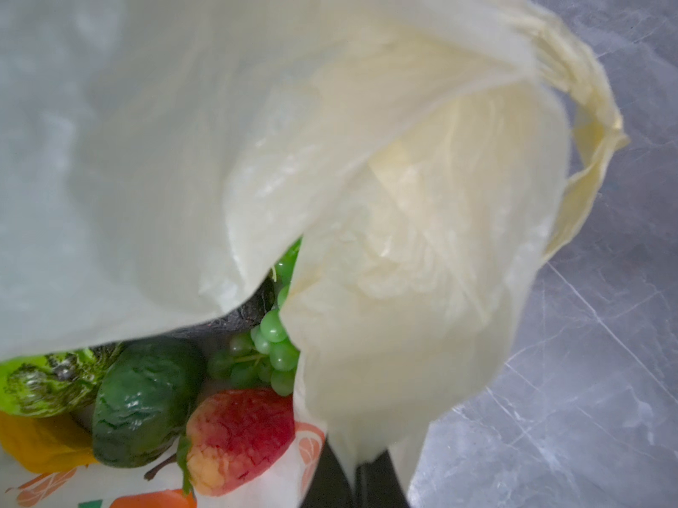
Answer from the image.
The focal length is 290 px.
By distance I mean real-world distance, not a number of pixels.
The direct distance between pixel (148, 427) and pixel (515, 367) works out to 238 millimetres.
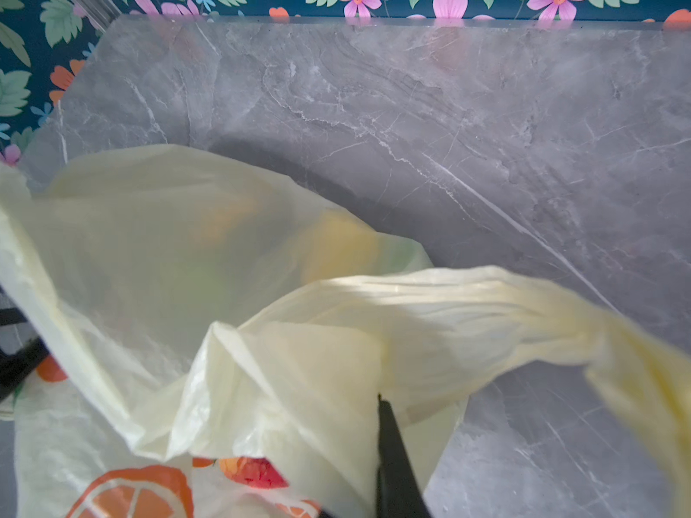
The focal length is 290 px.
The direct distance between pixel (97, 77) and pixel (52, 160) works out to 141 millimetres.
